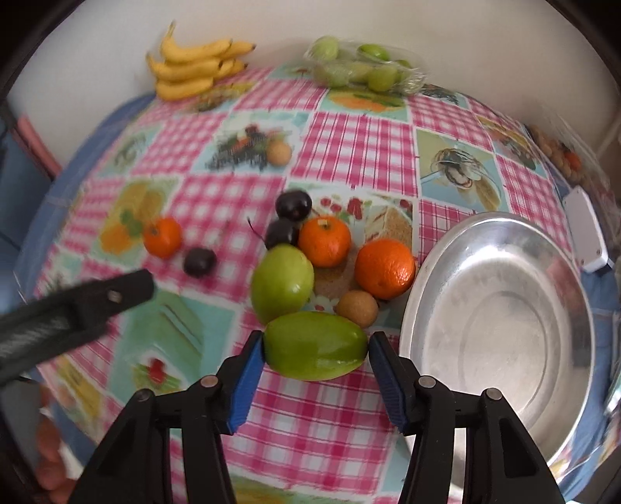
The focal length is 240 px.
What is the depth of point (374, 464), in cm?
12.3
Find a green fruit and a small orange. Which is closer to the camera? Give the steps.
Green fruit: pixel (307, 345), depth ≈ 10.8 cm
Small orange: pixel (324, 240), depth ≈ 15.6 cm
Compare the depths: 10.8 < 15.6
Closer to the camera: green fruit
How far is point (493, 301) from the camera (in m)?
0.161
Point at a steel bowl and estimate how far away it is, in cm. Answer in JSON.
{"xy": [496, 310], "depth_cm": 15.8}
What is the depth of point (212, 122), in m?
0.265
